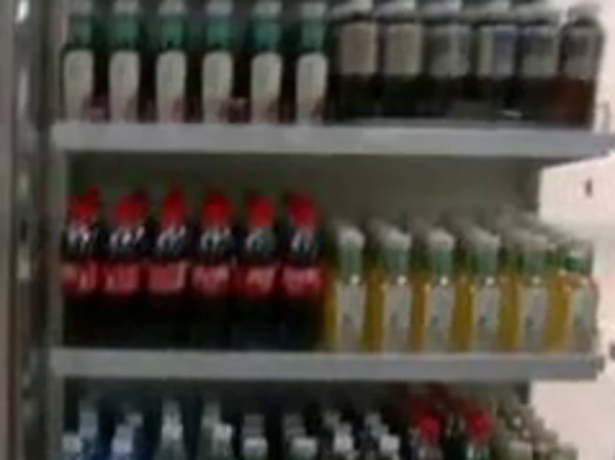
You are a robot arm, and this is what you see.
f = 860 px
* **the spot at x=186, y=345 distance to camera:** 134.0 centimeters
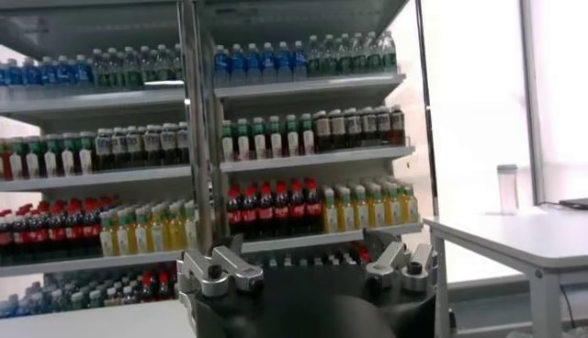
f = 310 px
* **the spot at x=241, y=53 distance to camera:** 139.4 centimeters
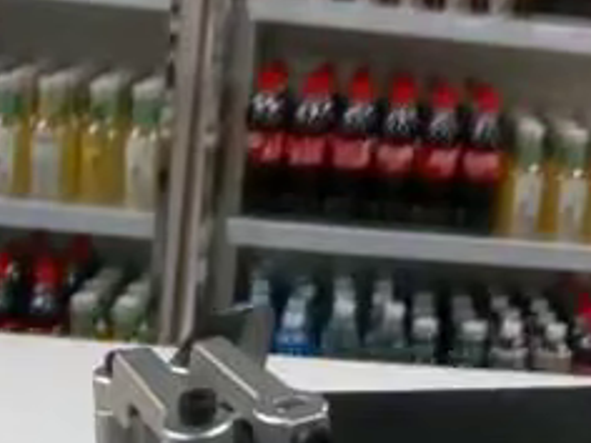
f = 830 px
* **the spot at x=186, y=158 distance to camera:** 120.9 centimeters
